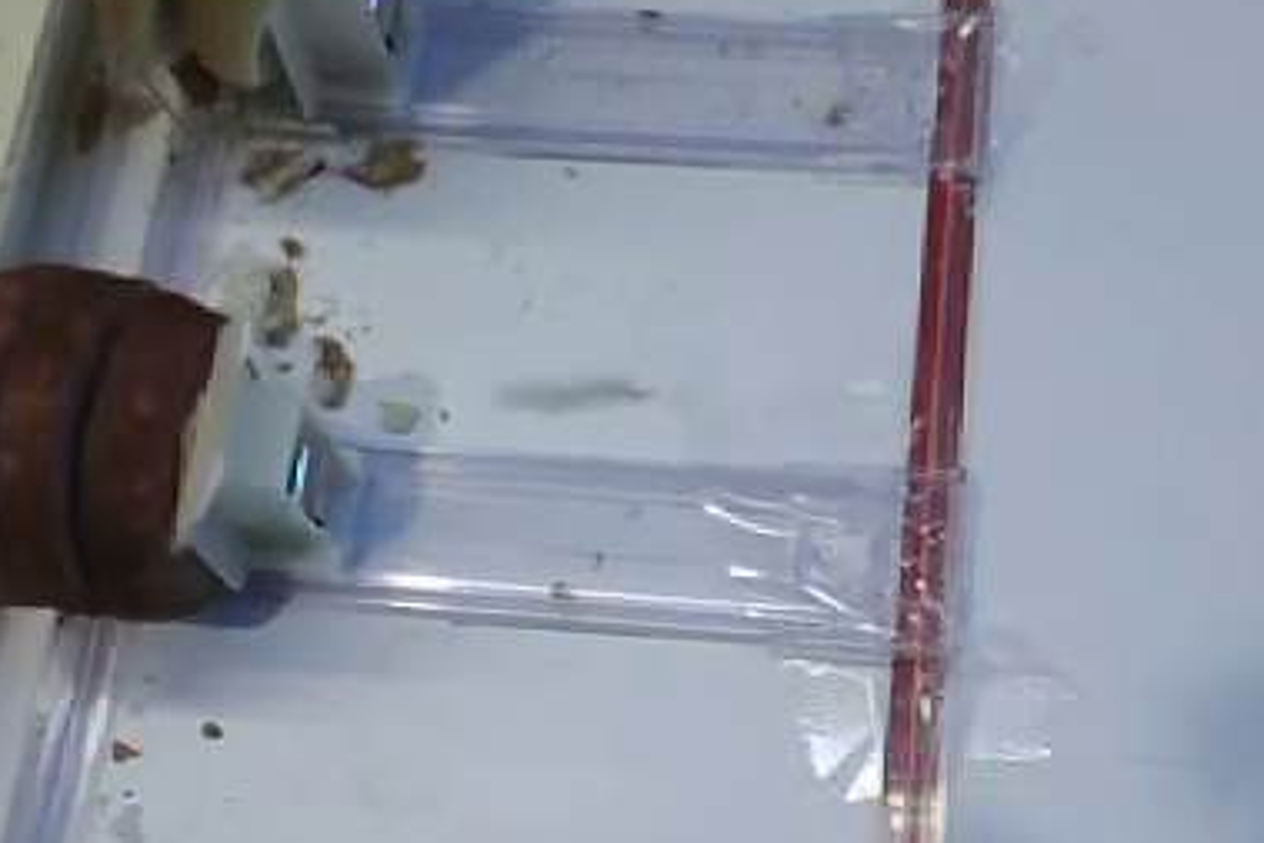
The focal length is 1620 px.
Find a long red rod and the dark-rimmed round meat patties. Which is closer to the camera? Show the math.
Long red rod: pixel (938, 348), depth ≈ 33.9 cm
Dark-rimmed round meat patties: pixel (68, 484), depth ≈ 27.7 cm
Depths: 27.7 < 33.9
Closer: dark-rimmed round meat patties
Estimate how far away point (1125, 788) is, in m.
0.307
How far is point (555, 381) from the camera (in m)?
0.341
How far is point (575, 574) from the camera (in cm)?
32.7
